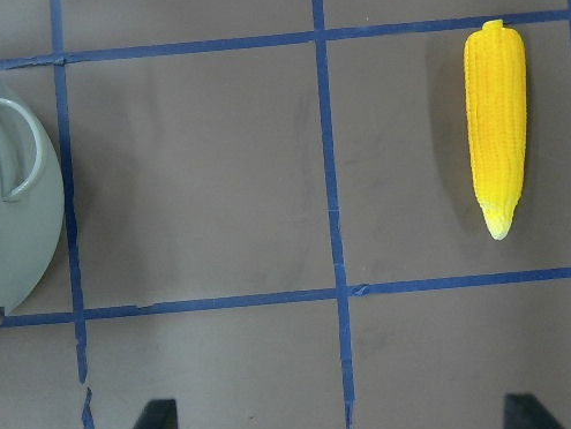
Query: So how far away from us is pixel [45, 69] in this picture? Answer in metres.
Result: About 0.496m.
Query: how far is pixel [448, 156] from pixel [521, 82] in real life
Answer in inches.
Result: About 3.4in.
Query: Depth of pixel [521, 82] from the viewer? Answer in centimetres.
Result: About 44.9cm.
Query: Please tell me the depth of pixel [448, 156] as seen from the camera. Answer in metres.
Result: About 0.491m.
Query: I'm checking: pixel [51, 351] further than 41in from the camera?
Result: No.
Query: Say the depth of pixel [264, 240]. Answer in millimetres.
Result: About 496mm.
